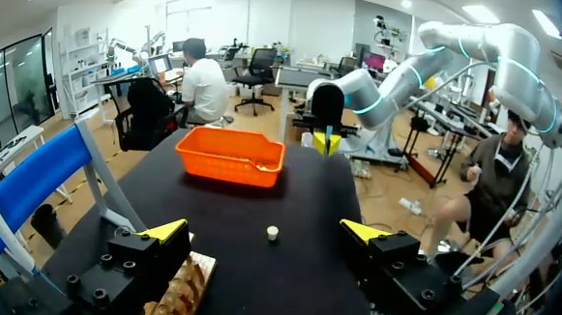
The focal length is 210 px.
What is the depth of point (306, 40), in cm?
440.3
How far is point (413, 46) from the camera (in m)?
3.788
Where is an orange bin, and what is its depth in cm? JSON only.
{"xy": [212, 147], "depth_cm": 65.4}
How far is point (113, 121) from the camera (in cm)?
260.7
